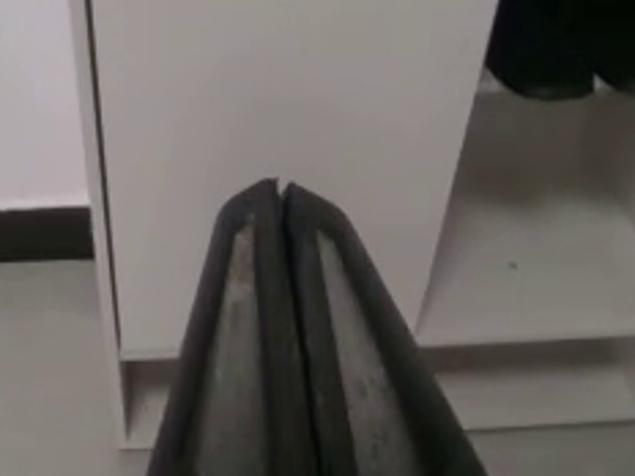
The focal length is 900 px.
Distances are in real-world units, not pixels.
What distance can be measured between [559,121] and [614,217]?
129 mm

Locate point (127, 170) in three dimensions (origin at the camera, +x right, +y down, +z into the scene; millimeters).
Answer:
(-125, -44, 581)

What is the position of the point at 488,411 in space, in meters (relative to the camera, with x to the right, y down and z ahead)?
(0.161, 0.167, 0.889)

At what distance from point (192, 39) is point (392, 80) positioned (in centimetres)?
13.2

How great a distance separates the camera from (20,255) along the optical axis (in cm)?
95.4

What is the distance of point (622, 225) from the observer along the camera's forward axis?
89.5 centimetres

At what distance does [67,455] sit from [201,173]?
35.5 cm

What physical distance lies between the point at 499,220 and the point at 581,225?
0.253 ft

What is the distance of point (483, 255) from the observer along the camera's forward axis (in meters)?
0.85

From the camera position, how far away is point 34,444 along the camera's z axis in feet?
2.65

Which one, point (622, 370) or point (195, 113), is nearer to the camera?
point (195, 113)

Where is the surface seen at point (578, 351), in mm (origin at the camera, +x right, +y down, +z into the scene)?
(257, 114, 937)

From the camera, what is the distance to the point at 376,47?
0.56 metres

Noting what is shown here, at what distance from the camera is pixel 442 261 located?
0.84m

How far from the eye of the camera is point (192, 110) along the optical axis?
0.56 metres

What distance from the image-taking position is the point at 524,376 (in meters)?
0.91

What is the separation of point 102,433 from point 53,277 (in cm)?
20.5

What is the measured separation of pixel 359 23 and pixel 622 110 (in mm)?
437

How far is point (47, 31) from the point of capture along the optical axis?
31.43 inches
